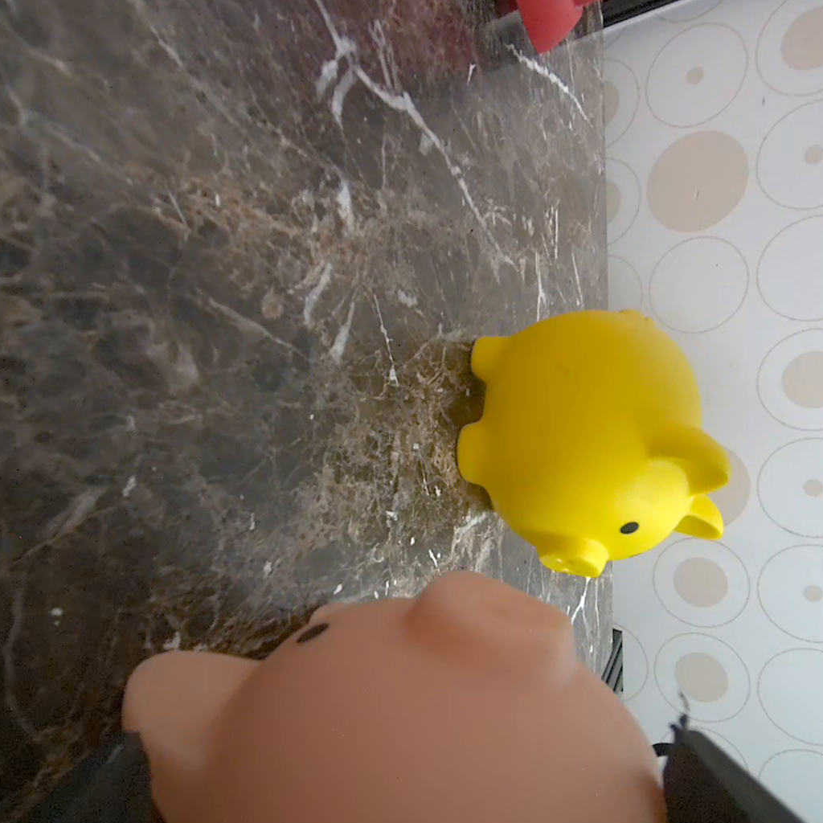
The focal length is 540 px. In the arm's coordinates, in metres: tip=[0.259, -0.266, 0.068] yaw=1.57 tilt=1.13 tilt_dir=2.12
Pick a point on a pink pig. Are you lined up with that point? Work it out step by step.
Pink pig: at (411, 779)
Where the gripper would land if lowered straight down: (401, 761)
Offset right in the picture: about -0.015 m
Offset up in the picture: about 0.007 m (measured in the arm's xy plane; from this camera angle, the point appears below the landing spot)
Picture right, in the arm's axes = (cos(yaw), sin(yaw)) = (cos(1.57), sin(1.57)) = (0.001, 1.000)
Picture up, in the arm's axes = (-sin(yaw), cos(yaw)) = (-1.000, 0.001)
Move = offset right * picture right + offset up * picture up = -0.015 * (0.001, 1.000) + 0.007 * (-1.000, 0.001) = (-0.007, -0.015) m
New position = tip + move = (0.259, -0.266) + (-0.007, -0.015) = (0.252, -0.281) m
Distance to move = sqrt((-0.007)^2 + (-0.015)^2) = 0.017 m
Lined up (within 0.02 m)? 0.017 < 0.02, so yes
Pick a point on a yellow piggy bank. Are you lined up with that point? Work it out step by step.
Yellow piggy bank: at (587, 450)
Where the gripper would land if lowered straight down: (401, 761)
Offset right in the picture: about 0.146 m
Offset up in the picture: about 0.056 m
Picture right, in the arm's axes = (cos(yaw), sin(yaw)) = (cos(1.57), sin(1.57)) = (0.001, 1.000)
Picture up, in the arm's axes = (-sin(yaw), cos(yaw)) = (-1.000, 0.001)
Move = offset right * picture right + offset up * picture up = 0.146 * (0.001, 1.000) + 0.056 * (-1.000, 0.001) = (-0.056, 0.146) m
New position = tip + move = (0.259, -0.266) + (-0.056, 0.146) = (0.203, -0.120) m
Distance to move = sqrt((-0.056)^2 + 0.146^2) = 0.156 m
Lined up (within 0.02 m)? 0.156 >= 0.02, so no
